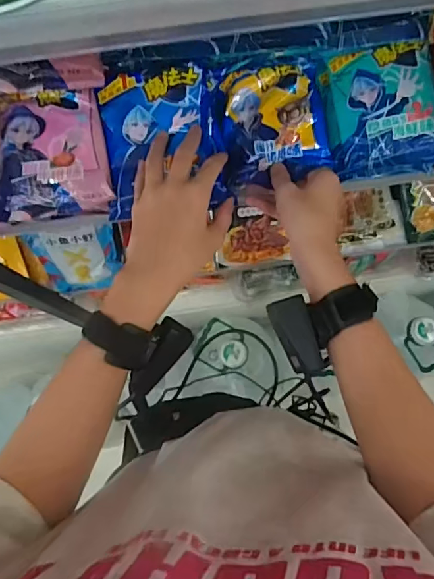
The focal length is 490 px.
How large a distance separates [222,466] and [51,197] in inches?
12.63

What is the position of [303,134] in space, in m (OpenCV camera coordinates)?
(0.099, -0.179, 0.546)

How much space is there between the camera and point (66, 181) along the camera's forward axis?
1.729 ft

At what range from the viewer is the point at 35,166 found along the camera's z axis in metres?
0.527

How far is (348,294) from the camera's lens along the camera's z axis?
43.7 centimetres

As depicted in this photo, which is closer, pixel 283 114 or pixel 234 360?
pixel 283 114

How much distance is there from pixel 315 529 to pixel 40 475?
0.695ft

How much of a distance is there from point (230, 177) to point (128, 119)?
0.126 metres

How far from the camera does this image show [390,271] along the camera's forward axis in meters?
1.088

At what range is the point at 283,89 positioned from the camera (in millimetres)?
556

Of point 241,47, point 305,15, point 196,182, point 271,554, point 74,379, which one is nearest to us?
point 271,554

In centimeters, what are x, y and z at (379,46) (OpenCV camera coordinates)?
(19.2, -28.8, 55.0)

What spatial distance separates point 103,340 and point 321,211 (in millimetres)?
226

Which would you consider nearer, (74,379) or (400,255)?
(74,379)

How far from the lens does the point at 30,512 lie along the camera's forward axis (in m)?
0.382

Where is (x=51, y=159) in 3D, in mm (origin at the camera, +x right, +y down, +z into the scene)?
(-176, -140, 529)

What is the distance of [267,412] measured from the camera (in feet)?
1.726

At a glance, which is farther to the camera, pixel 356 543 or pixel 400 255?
pixel 400 255

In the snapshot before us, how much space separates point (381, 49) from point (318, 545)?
520mm

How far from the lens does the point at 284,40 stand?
20.97 inches

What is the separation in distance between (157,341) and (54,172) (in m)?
0.221

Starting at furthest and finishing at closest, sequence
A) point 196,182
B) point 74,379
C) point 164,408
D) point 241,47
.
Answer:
point 164,408
point 241,47
point 196,182
point 74,379

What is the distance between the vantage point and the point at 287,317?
44.8 centimetres
